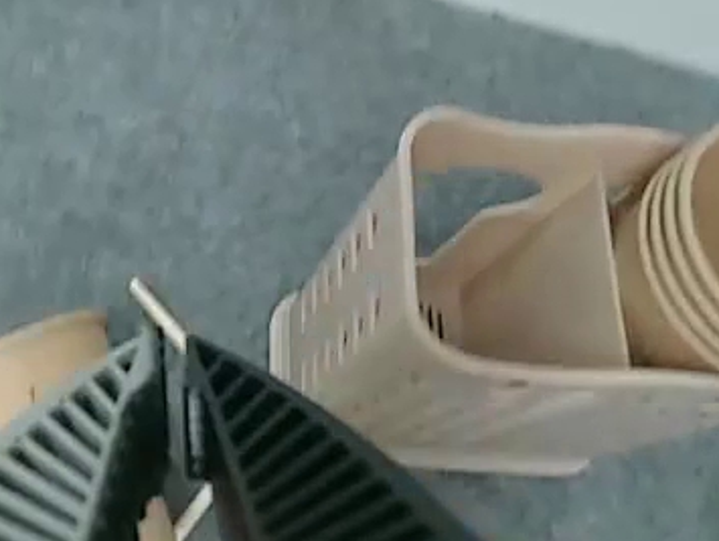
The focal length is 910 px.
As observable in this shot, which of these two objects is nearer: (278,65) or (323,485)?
(323,485)

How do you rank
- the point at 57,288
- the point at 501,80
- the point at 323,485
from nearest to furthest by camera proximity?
the point at 323,485 < the point at 57,288 < the point at 501,80

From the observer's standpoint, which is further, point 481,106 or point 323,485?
point 481,106

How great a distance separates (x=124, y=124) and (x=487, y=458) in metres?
0.221

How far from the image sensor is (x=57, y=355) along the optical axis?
31.0cm

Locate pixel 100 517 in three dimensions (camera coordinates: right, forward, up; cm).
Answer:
(-2.7, 9.5, -2.6)

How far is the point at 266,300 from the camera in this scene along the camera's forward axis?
16.01 inches

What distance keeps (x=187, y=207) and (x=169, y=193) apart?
0.011m

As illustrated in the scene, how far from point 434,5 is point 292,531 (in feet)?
1.409

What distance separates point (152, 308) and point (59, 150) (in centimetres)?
8.9

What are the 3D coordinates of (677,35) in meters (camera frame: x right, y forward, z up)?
(0.168, 0.503, 0.125)

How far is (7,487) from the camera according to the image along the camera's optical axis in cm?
9.8

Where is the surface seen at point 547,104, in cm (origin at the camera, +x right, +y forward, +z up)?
(9.8, 48.7, 8.7)

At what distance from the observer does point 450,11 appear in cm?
48.9

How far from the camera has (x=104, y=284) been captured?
0.382 meters

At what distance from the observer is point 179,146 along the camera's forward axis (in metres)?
0.424

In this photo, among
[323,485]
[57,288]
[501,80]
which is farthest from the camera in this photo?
[501,80]

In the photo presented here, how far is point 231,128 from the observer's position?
0.435 m

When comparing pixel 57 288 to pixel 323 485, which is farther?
pixel 57 288

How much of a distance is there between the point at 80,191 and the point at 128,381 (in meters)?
0.302

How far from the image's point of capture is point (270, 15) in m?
0.462

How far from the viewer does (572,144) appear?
30.3 centimetres

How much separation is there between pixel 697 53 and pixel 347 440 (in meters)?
0.466
